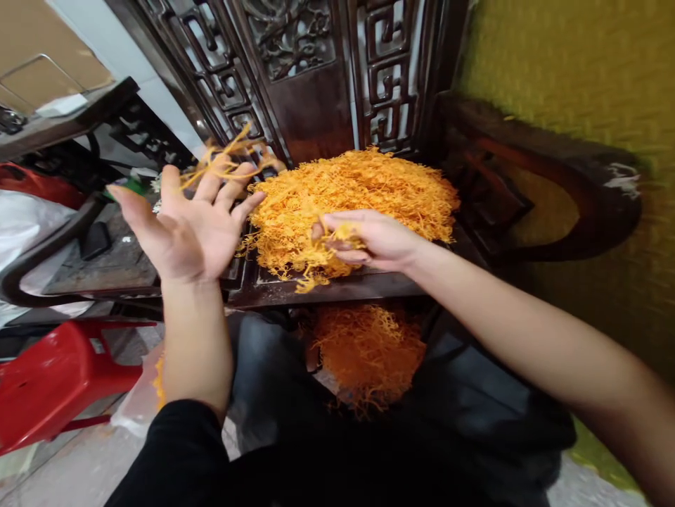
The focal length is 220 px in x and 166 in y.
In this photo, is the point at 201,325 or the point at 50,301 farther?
the point at 50,301

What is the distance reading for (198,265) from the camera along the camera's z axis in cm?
19.0

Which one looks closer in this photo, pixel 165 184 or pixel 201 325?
pixel 165 184

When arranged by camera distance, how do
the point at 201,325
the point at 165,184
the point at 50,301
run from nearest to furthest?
the point at 165,184, the point at 201,325, the point at 50,301

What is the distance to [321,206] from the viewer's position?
47.7 cm

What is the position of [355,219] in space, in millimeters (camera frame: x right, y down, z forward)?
(18, -49, 252)

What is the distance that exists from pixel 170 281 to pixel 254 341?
7.68 inches

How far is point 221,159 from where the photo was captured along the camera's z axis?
214 mm

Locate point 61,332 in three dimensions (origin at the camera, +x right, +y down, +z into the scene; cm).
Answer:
(-89.4, 34.2, 55.1)

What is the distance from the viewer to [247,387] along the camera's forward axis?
30.0cm

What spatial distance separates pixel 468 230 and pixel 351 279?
0.953 feet

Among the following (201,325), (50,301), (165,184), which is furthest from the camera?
(50,301)

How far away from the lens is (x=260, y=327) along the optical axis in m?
0.342

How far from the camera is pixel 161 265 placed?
16.2 centimetres

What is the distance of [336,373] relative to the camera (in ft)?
1.907

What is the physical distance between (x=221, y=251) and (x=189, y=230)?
4.2 centimetres

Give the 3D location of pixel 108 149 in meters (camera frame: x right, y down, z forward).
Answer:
(-0.665, -0.405, 0.524)

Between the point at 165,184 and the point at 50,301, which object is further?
the point at 50,301

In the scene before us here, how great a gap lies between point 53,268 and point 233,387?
0.628m

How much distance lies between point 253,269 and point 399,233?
1.471 ft

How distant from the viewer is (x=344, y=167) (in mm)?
505

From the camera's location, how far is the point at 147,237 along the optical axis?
0.469 feet

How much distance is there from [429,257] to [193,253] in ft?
0.763
